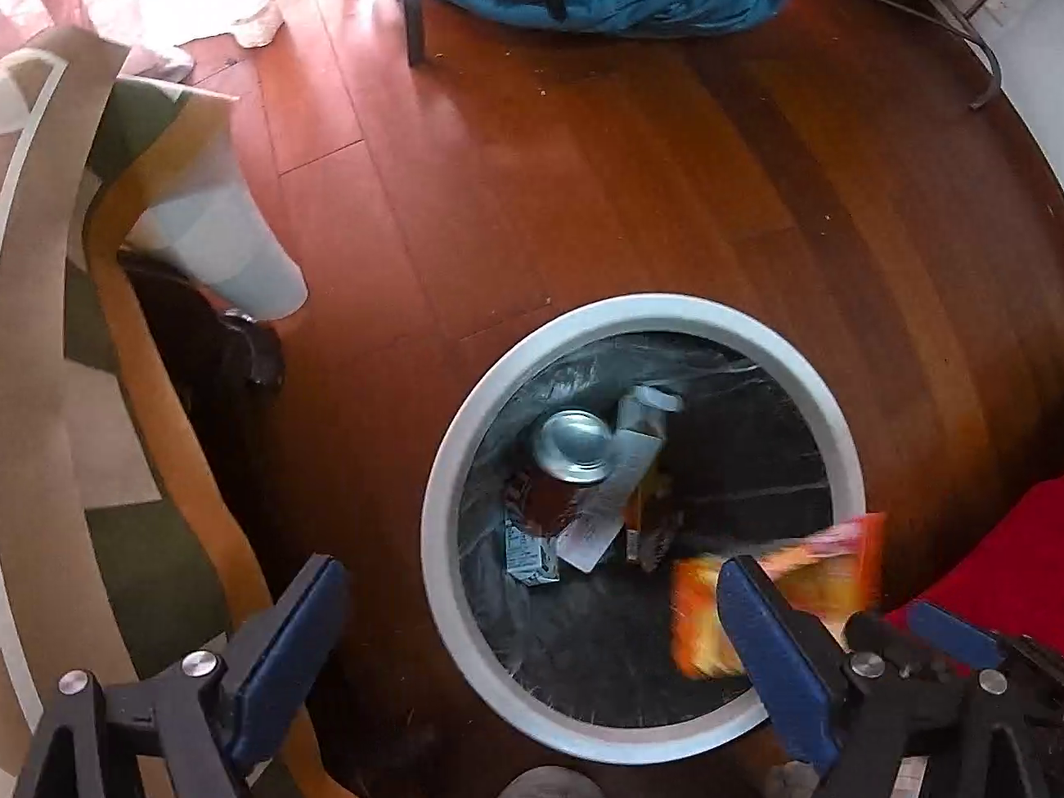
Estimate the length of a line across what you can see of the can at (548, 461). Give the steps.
Physical size ~ 4.9 cm
Opposite edges: (528, 446), (584, 490)
Apparent size = sqrt((584 - 528)**2 + (490 - 446)**2) = 71 px
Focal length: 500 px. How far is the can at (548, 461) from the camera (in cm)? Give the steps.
Depth = focal length * physical size / apparent size = 500 * 4.9 / 71 = 34.5 cm
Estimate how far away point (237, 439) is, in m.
0.459
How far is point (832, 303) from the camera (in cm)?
57.4
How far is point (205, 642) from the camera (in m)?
0.185
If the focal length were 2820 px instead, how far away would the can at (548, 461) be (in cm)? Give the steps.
Depth = focal length * physical size / apparent size = 2820 * 4.9 / 71 = 194.6 cm
